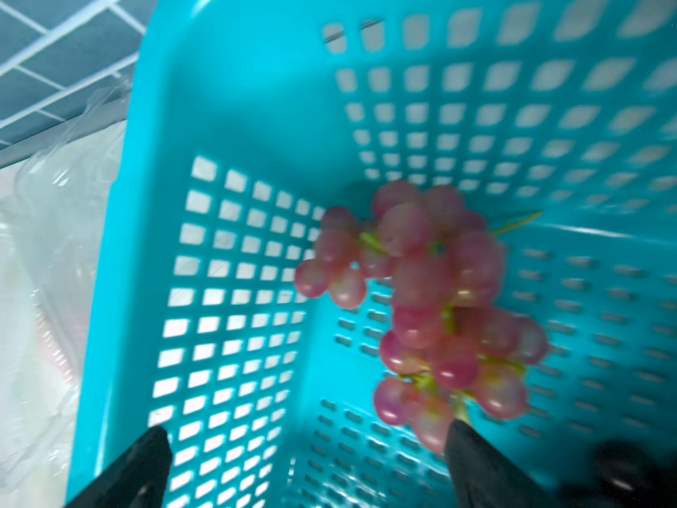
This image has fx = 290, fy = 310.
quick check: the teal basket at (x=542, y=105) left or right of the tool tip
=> Right
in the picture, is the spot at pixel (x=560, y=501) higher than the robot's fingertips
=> No
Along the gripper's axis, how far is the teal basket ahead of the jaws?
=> About 36 mm
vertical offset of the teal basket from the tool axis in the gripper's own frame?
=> Up 89 mm
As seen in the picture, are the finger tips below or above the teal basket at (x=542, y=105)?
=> Below
